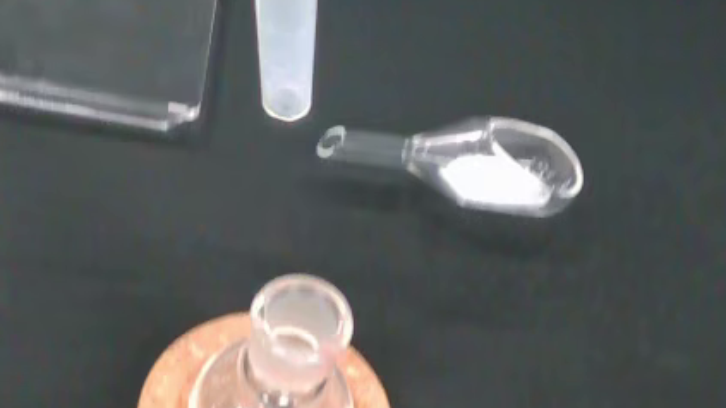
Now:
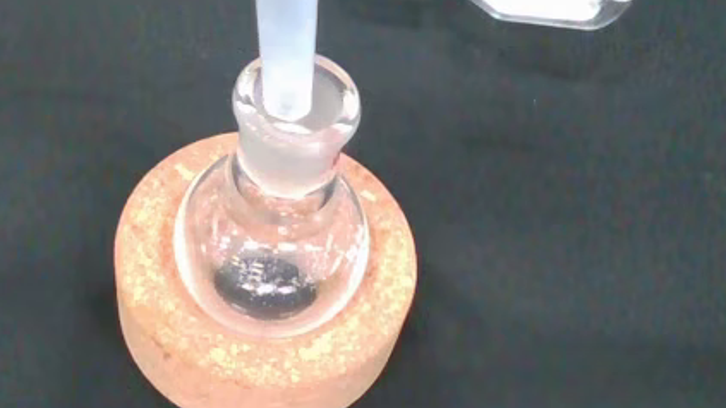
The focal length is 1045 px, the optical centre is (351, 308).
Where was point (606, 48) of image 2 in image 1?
[555, 231]
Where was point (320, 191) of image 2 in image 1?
[315, 386]
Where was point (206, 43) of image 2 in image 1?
[212, 223]
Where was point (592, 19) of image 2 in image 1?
[543, 206]
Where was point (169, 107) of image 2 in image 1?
[179, 280]
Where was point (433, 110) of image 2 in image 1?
[406, 284]
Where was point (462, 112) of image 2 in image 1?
[431, 286]
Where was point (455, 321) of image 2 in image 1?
out of view
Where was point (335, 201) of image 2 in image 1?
[326, 389]
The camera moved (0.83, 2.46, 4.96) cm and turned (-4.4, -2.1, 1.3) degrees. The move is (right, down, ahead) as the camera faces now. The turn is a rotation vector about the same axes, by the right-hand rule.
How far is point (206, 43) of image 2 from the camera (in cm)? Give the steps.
In image 1: (212, 223)
Lens distortion: small
Without the rotation = (212, 223) rotated by (4.4, 2.1, -1.3) degrees = (247, 145)
Disparity in y = 145 − 43 = 102 px
Pixels from centre = 145 − 308 = -163 px
Depth = (focal length × move down − pixels from centre × move ahead) / disparity = (1045 × 2.46 − (-163) × 4.96) / 102 = (2570.7 − (-808.48)) / 102 = 3379.18 / 102 = 33.1 cm
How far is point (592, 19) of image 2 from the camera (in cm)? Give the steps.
In image 1: (543, 206)
Lens distortion: small
Without the rotation = (543, 206) rotated by (4.4, 2.1, -1.3) degrees = (582, 118)
Disparity in y = 118 − 19 = 99 px
Pixels from centre = 118 − 308 = -190 px
Depth = (focal length × move down − pixels from centre × move ahead) / disparity = (1045 × 2.46 − (-190) × 4.96) / 99 = (2570.7 − (-942.4)) / 99 = 3513.1 / 99 = 35.5 cm
